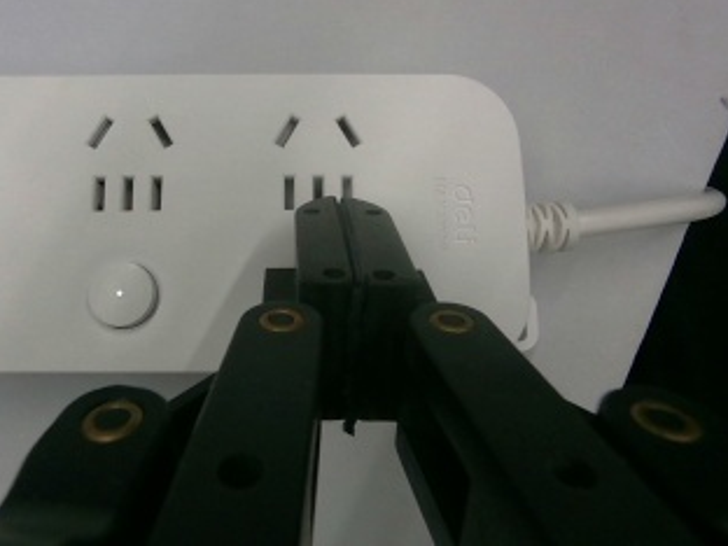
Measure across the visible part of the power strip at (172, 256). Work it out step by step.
Real size ≈ 6.6 cm
Edges: (172, 78), (172, 369)
Size in pixels = 369 - 78 = 291 px
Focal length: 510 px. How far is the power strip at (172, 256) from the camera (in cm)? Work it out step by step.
Depth = focal length × real size / size in pixels = 510 × 6.6 / 291 = 11.6 cm
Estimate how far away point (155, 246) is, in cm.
11.1
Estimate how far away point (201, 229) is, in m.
0.111
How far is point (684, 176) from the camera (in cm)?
14.6
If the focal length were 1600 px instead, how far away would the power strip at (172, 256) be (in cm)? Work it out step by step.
Depth = focal length × real size / size in pixels = 1600 × 6.6 / 291 = 36.3 cm
